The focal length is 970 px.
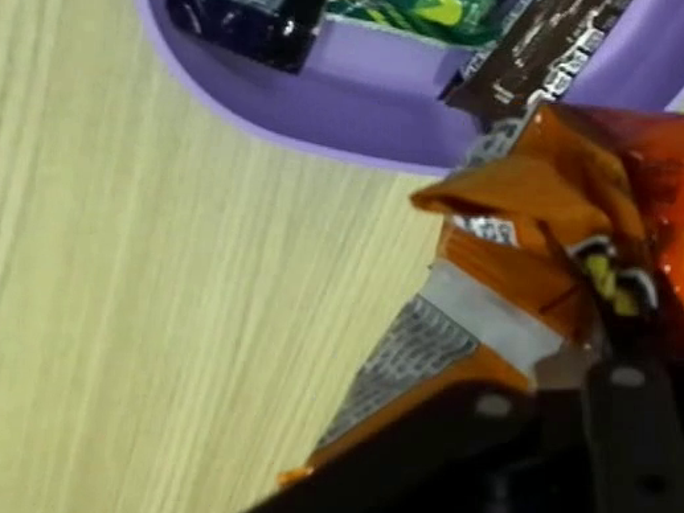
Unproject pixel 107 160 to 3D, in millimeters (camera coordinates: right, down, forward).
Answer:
(-78, -33, 337)

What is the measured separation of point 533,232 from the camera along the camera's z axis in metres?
0.156

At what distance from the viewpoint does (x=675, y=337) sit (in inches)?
5.54

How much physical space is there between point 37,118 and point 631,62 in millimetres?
199

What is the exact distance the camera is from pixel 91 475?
43.5 cm

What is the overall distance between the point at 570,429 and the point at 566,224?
0.044 meters

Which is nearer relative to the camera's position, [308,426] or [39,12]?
[39,12]

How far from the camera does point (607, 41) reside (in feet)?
1.068

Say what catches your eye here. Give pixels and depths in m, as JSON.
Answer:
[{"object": "purple tray", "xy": [390, 90], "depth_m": 0.326}]

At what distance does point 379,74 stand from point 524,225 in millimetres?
177

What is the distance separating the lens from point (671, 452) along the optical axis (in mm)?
98

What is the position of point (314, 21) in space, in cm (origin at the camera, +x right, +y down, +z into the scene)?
(-0.8, -7.1, 29.2)

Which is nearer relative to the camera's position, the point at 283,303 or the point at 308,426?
the point at 283,303

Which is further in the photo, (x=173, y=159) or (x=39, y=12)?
(x=173, y=159)

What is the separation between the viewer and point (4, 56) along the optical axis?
310mm

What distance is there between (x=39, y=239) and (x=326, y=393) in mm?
136

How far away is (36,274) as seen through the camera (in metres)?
0.364

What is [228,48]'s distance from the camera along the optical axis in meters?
0.296
